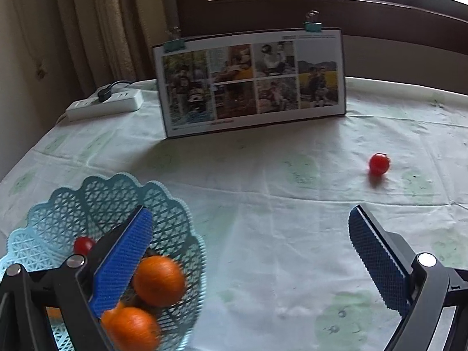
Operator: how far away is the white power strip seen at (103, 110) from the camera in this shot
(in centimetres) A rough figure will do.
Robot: 46 cm
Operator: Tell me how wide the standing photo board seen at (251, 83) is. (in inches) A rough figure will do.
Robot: 5 in
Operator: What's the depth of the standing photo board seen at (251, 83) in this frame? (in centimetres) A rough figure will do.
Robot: 37 cm
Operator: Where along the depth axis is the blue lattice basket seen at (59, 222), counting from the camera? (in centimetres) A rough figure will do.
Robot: 20 cm
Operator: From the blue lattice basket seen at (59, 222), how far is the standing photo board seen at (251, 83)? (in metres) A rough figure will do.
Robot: 0.32 m
